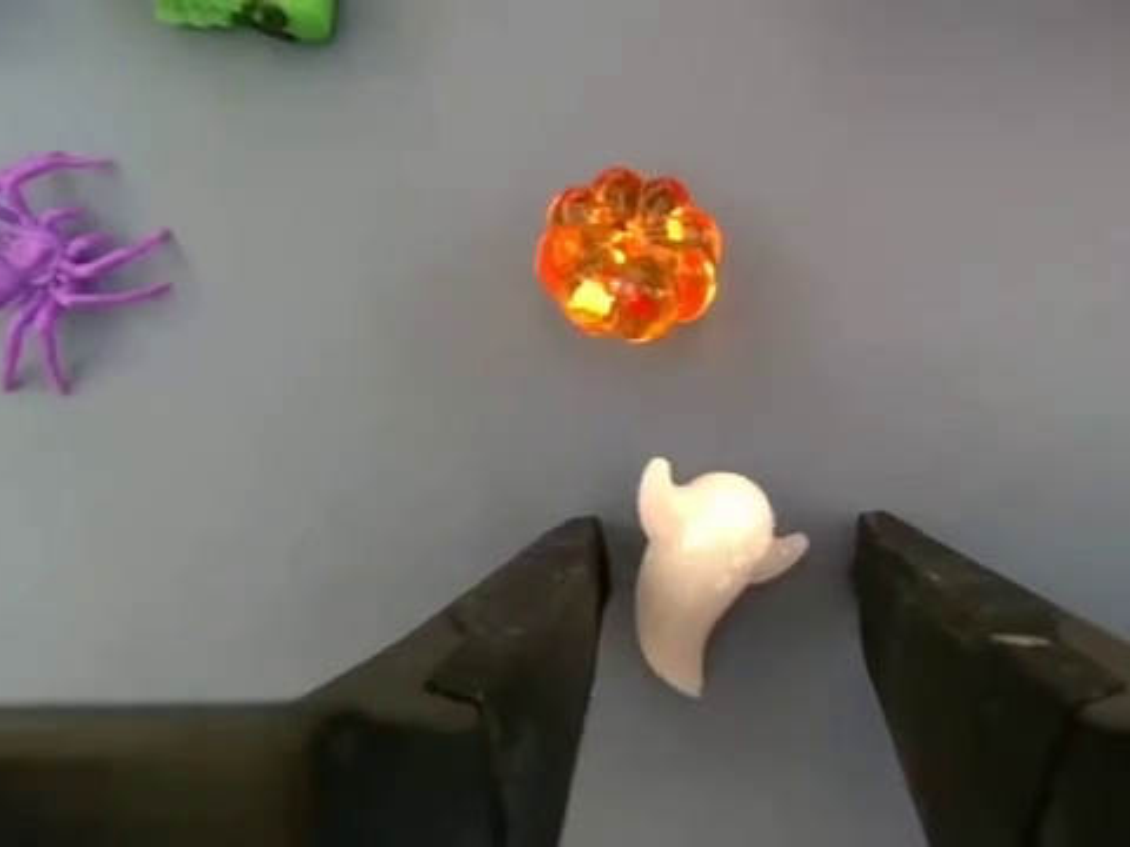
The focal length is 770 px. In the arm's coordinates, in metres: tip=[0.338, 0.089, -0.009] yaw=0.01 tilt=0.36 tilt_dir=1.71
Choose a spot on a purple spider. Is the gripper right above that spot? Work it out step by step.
Purple spider: at (24, 255)
Where the gripper would land: (729, 548)
Error right in the image ≈ -0.094 m
Error up in the image ≈ 0.040 m
Image right, in the arm's axes = (cos(yaw), sin(yaw)) = (cos(0.01), sin(0.01)) = (1.000, 0.010)
Image up, in the arm's axes = (-sin(yaw), cos(yaw)) = (-0.010, 1.000)
Move = error right * image right + error up * image up = -0.094 * (1.000, 0.010) + 0.040 * (-0.010, 1.000) = (-0.094, 0.039) m
Goal = tip + move = (0.338, 0.089) + (-0.094, 0.039) = (0.244, 0.128) m
Length of the move = sqrt((-0.094)^2 + 0.039^2) = 0.102 m
Lined up (within 0.02 m)? 0.102 >= 0.02, so no
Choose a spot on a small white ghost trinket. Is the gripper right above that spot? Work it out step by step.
Small white ghost trinket: at (698, 577)
Where the gripper would land: (729, 548)
Error right in the image ≈ -0.004 m
Error up in the image ≈ -0.001 m
Image right, in the arm's axes = (cos(yaw), sin(yaw)) = (cos(0.01), sin(0.01)) = (1.000, 0.010)
Image up, in the arm's axes = (-sin(yaw), cos(yaw)) = (-0.010, 1.000)
Move = error right * image right + error up * image up = -0.004 * (1.000, 0.010) + (-0.001) * (-0.010, 1.000) = (-0.004, -0.001) m
Goal = tip + move = (0.338, 0.089) + (-0.004, -0.001) = (0.334, 0.088) m
Length of the move = sqrt((-0.004)^2 + (-0.001)^2) = 0.004 m
Lined up (within 0.02 m)? 0.004 < 0.02, so yes
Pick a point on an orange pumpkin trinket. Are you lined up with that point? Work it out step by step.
Orange pumpkin trinket: at (629, 250)
Where the gripper would land: (729, 548)
Error right in the image ≈ -0.013 m
Error up in the image ≈ 0.039 m
Image right, in the arm's axes = (cos(yaw), sin(yaw)) = (cos(0.01), sin(0.01)) = (1.000, 0.010)
Image up, in the arm's axes = (-sin(yaw), cos(yaw)) = (-0.010, 1.000)
Move = error right * image right + error up * image up = -0.013 * (1.000, 0.010) + 0.039 * (-0.010, 1.000) = (-0.013, 0.039) m
Goal = tip + move = (0.338, 0.089) + (-0.013, 0.039) = (0.325, 0.128) m
Length of the move = sqrt((-0.013)^2 + 0.039^2) = 0.041 m
Lined up (within 0.02 m)? 0.041 >= 0.02, so no
